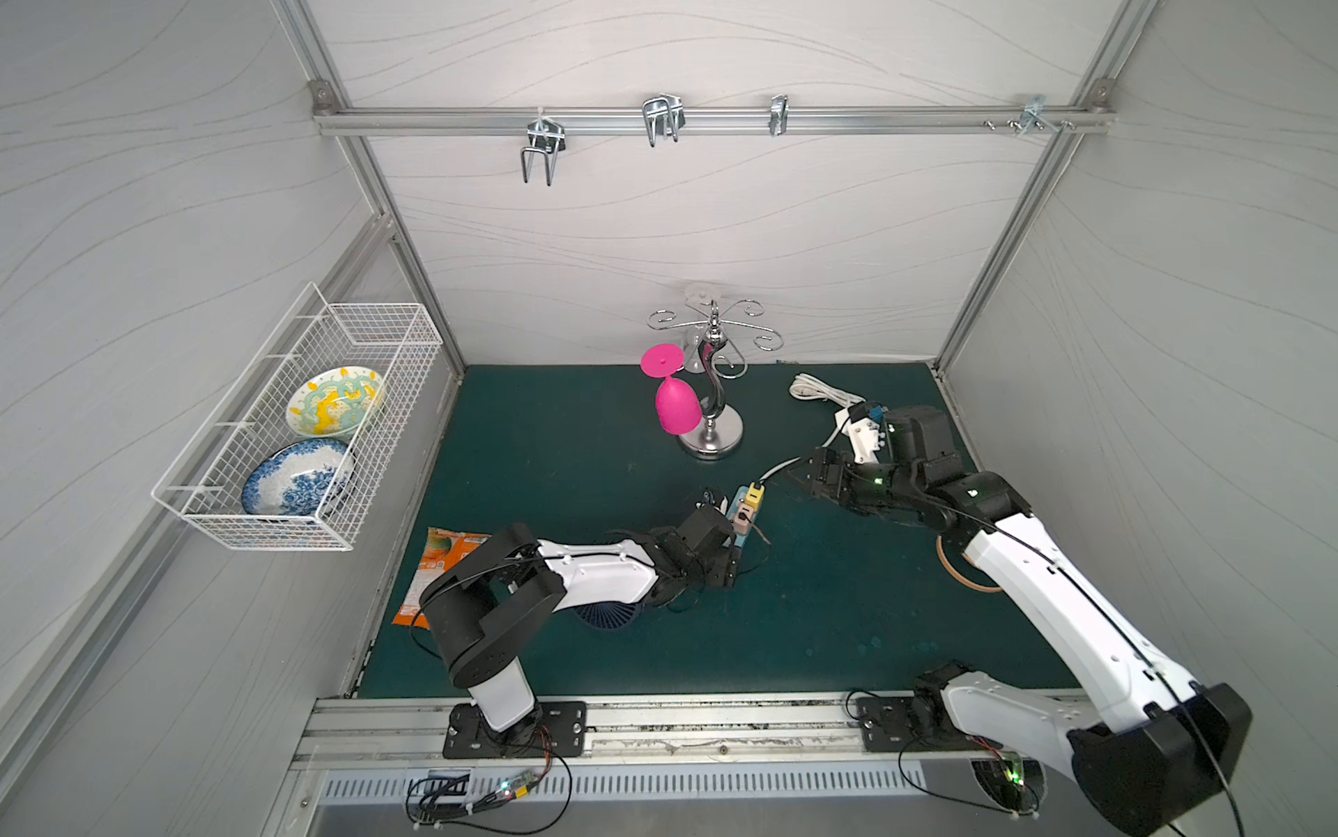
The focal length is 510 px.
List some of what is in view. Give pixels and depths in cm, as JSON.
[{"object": "left black base cables", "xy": [422, 811], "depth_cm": 67.8}, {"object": "yellow green patterned plate", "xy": [329, 402], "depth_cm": 71.2}, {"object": "right black base cable", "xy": [909, 770], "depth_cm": 72.2}, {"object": "chrome glass holder stand", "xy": [713, 353], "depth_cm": 93.5}, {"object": "blue white patterned plate", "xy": [294, 480], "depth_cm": 63.7}, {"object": "pink plastic wine glass", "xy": [677, 407], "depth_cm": 93.3}]
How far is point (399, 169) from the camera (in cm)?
90.4
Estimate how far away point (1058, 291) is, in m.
0.908
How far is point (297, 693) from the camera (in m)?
0.736
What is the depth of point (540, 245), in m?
1.033
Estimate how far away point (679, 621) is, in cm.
86.1
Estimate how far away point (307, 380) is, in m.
0.703
